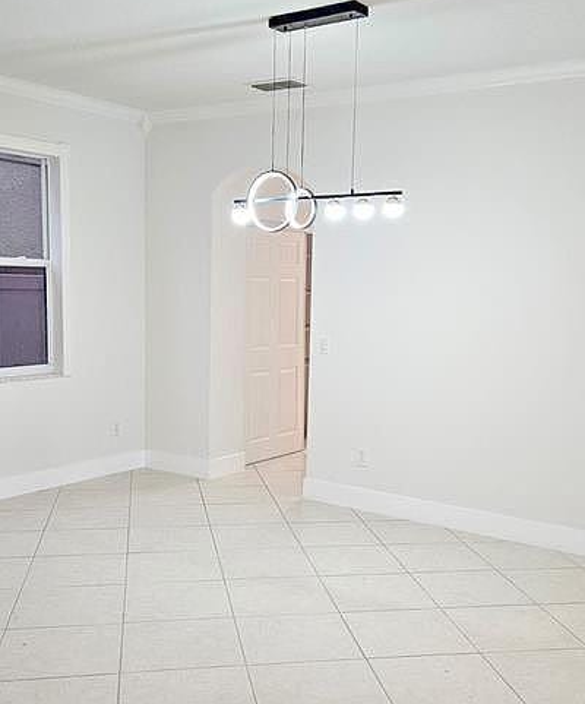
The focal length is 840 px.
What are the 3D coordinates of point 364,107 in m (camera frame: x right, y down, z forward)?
(0.47, -1.58, 5.50)

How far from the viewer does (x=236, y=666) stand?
11.0ft

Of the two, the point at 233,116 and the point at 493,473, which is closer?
the point at 493,473

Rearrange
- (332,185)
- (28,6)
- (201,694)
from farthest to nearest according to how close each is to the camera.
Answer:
(332,185) > (28,6) > (201,694)

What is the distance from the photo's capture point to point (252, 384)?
6.99m

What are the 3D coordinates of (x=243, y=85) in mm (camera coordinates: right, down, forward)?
(-310, -1696, 5428)

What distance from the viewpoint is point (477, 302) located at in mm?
5108

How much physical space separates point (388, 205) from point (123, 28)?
1619 mm

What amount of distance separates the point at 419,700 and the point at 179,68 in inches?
145

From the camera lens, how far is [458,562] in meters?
4.64

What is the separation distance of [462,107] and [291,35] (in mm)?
1339

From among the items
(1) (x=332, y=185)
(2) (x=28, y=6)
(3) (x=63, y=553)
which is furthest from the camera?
(1) (x=332, y=185)

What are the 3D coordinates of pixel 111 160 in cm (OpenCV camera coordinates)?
(-135, -143, 637)

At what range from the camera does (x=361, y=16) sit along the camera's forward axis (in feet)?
12.5

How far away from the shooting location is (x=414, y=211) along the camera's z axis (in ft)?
17.5

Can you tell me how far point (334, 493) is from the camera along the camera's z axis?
5834 mm

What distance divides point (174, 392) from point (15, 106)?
7.73 feet

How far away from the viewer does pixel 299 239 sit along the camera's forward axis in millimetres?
7426

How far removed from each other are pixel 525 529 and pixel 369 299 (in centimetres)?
177

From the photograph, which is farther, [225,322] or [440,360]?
[225,322]

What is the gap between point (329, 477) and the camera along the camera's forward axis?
19.2 feet

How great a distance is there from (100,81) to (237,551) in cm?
308

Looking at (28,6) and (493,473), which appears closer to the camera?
(28,6)
